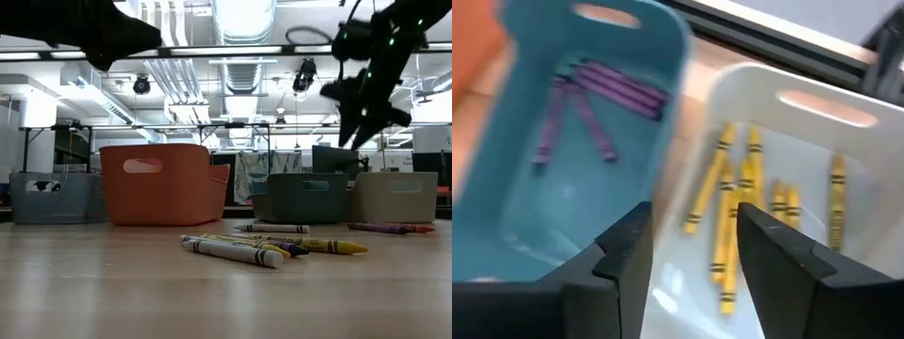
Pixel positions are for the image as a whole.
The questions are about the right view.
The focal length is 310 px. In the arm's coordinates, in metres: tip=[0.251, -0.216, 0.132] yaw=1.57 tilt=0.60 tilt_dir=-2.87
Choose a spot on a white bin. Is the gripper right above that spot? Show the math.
White bin: at (900, 123)
Going straight down, the gripper lands at: (717, 228)
Offset right in the picture: about 0.105 m
Offset up in the picture: about 0.054 m
Picture right, in the arm's axes = (cos(yaw), sin(yaw)) = (cos(1.57), sin(1.57)) = (0.001, 1.000)
Picture up, in the arm's axes = (-sin(yaw), cos(yaw)) = (-1.000, 0.001)
Move = offset right * picture right + offset up * picture up = 0.105 * (0.001, 1.000) + 0.054 * (-1.000, 0.001) = (-0.054, 0.105) m
Target = tip + move = (0.251, -0.216) + (-0.054, 0.105) = (0.197, -0.111) m
Length of the move = sqrt((-0.054)^2 + 0.105^2) = 0.118 m
Lined up (within 0.02 m)? 0.118 >= 0.02, so no
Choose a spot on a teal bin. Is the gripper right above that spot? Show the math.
Teal bin: at (515, 217)
Going straight down, the gripper lands at: (717, 228)
Offset right in the picture: about -0.169 m
Offset up in the picture: about 0.009 m
Picture right, in the arm's axes = (cos(yaw), sin(yaw)) = (cos(1.57), sin(1.57)) = (0.001, 1.000)
Picture up, in the arm's axes = (-sin(yaw), cos(yaw)) = (-1.000, 0.001)
Move = offset right * picture right + offset up * picture up = -0.169 * (0.001, 1.000) + 0.009 * (-1.000, 0.001) = (-0.009, -0.169) m
Target = tip + move = (0.251, -0.216) + (-0.009, -0.169) = (0.242, -0.385) m
Length of the move = sqrt((-0.009)^2 + (-0.169)^2) = 0.169 m
Lined up (within 0.02 m)? 0.169 >= 0.02, so no
